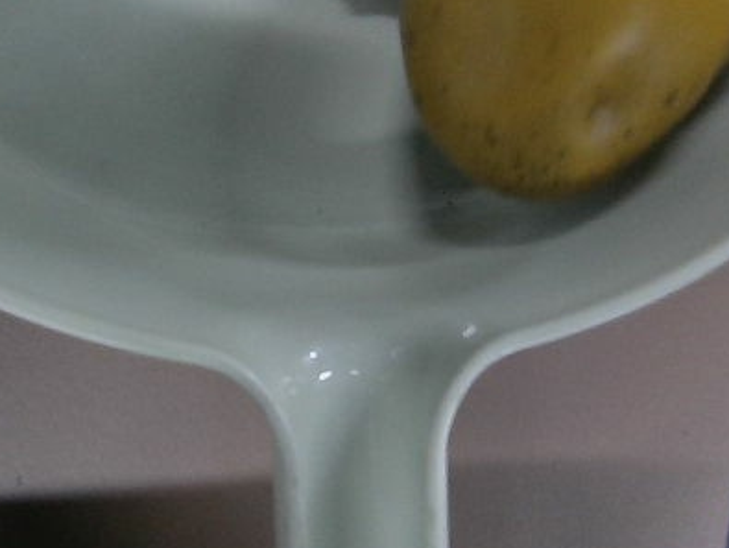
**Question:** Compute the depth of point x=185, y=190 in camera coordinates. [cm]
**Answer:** 18.8 cm

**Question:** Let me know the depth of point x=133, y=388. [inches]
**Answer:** 8.2 in

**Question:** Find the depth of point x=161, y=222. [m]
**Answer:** 0.187 m

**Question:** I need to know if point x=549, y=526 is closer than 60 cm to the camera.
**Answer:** Yes

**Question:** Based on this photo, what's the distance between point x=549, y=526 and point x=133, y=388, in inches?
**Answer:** 4.7 in

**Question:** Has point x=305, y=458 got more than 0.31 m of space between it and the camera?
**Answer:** No

